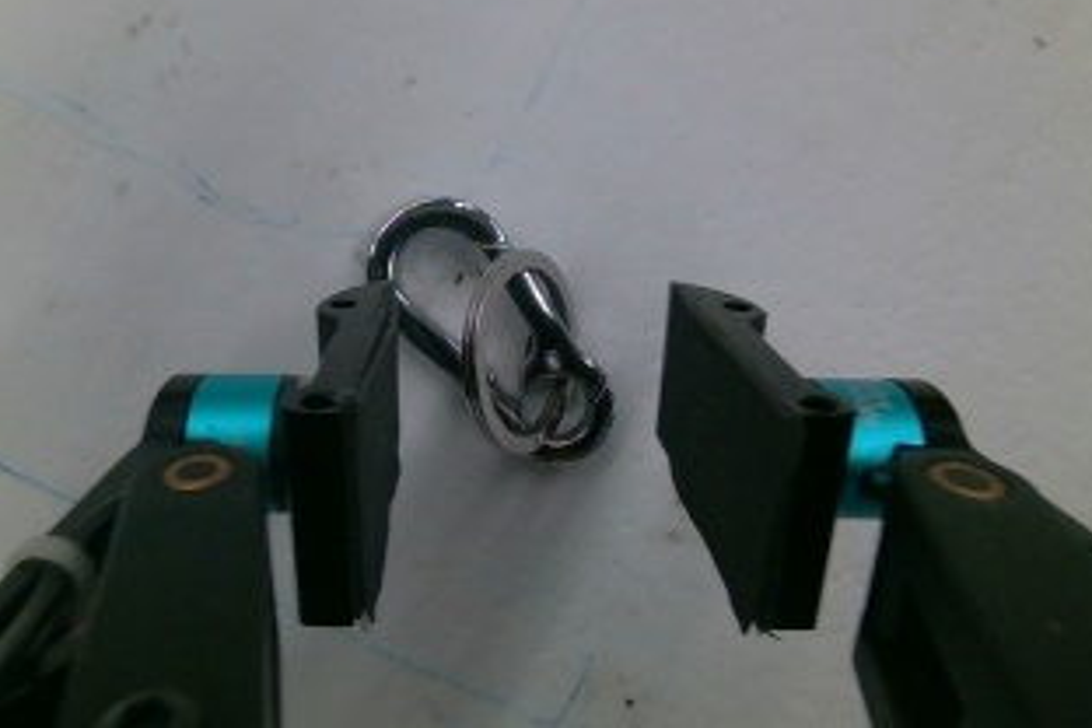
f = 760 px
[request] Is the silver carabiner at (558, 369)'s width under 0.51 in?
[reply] no
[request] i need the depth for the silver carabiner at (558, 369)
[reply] 13 cm
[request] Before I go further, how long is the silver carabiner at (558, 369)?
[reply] 5 cm
